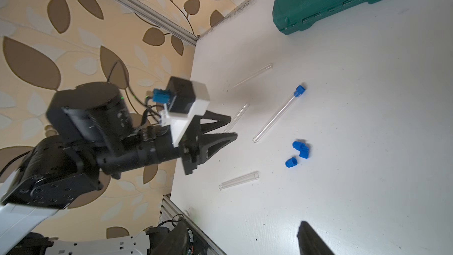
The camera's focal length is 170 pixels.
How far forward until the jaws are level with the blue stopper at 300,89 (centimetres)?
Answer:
28.1 centimetres
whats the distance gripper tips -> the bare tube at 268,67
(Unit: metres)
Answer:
0.401 metres
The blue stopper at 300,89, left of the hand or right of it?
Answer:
right
